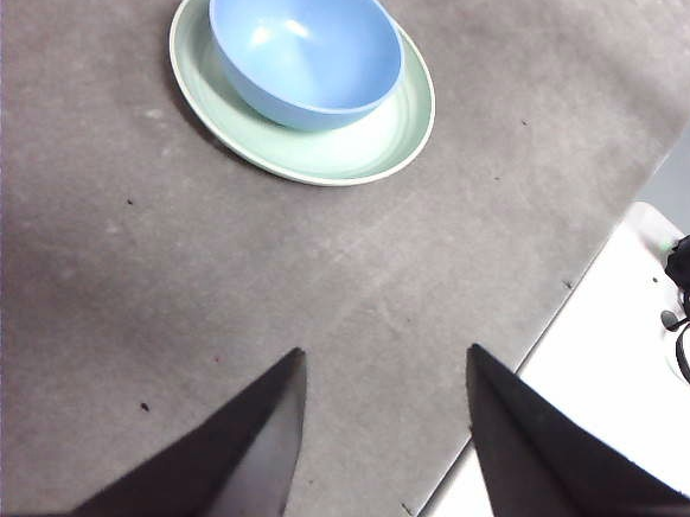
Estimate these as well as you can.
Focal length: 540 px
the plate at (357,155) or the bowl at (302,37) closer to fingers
Of the plate at (357,155) and the bowl at (302,37), the fingers are closer to the plate.

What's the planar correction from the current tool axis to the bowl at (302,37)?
In gripper coordinates, pointing the fingers straight at the bowl at (302,37) calls for a shift of 7.0 cm left and 6.7 cm up.

